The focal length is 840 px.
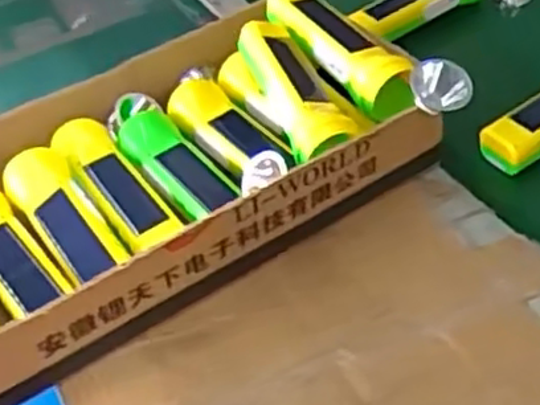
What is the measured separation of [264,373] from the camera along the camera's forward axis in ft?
1.825

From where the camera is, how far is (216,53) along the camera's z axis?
721 millimetres

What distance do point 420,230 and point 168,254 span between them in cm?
19.6

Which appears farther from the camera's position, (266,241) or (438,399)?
(266,241)

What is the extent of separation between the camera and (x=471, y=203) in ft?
2.123

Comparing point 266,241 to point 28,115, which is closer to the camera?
point 266,241

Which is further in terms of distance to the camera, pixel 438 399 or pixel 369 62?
pixel 369 62

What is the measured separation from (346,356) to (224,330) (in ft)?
0.300

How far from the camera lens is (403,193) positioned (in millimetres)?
659

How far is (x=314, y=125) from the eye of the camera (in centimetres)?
61.6

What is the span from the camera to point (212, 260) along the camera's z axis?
1.906 ft

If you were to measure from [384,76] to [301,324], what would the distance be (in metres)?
0.198

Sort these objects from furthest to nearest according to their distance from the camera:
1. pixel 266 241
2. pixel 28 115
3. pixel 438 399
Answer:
pixel 28 115, pixel 266 241, pixel 438 399

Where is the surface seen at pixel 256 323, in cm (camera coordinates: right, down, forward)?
(-0.9, 8.4, 59.2)

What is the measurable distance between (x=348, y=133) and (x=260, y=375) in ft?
0.583

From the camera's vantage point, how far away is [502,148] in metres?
0.658

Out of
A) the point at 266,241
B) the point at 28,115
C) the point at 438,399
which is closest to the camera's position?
the point at 438,399

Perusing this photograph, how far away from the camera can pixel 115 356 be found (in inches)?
22.47

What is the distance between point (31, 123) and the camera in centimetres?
66.6

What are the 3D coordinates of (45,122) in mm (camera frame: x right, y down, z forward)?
(-181, -65, 673)

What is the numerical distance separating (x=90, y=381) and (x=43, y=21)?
1.635ft

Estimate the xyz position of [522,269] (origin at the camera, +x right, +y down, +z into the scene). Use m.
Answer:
(0.177, 0.047, 0.591)

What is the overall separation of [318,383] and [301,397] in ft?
0.048
